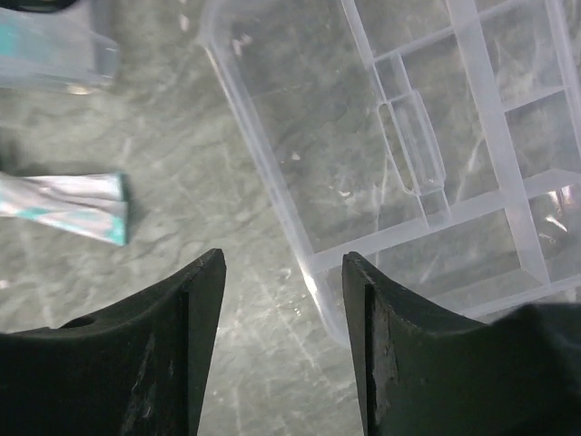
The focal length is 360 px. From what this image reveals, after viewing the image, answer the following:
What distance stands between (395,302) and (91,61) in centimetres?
21.3

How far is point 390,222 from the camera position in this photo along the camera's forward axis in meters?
0.21

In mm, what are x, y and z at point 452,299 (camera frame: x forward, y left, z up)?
(221, -96, -52)

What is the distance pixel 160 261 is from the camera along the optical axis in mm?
231

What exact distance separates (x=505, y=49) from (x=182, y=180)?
192 millimetres

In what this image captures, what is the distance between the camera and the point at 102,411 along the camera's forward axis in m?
0.06

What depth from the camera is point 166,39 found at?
0.20 meters

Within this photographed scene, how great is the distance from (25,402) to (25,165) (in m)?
0.23

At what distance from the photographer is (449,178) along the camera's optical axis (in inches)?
7.98

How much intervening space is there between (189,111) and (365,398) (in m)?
0.17

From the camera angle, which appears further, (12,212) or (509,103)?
(12,212)

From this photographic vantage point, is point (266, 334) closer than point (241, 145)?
No

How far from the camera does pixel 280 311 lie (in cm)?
23.3

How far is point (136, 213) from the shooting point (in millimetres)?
224

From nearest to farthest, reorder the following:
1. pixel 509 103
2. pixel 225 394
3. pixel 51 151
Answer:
pixel 509 103 < pixel 51 151 < pixel 225 394

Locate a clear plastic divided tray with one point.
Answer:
(436, 135)

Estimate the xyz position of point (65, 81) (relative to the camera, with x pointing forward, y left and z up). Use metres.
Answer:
(0.207, 0.136, 0.079)

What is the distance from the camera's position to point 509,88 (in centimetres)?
18.9
